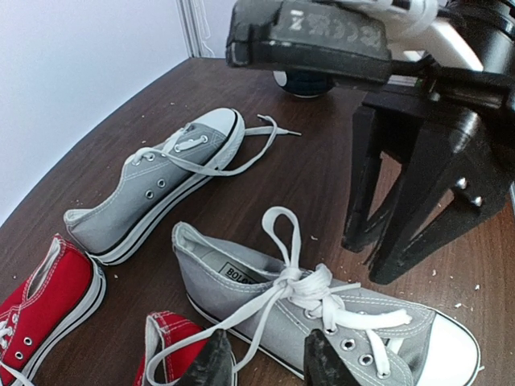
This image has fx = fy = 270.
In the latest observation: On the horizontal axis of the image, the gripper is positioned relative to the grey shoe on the left.
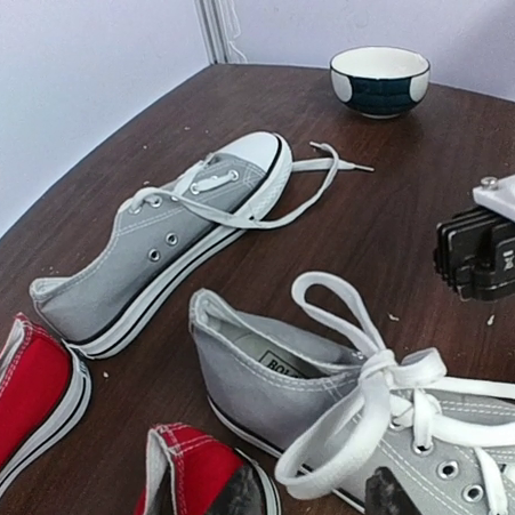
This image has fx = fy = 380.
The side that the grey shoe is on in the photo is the right.
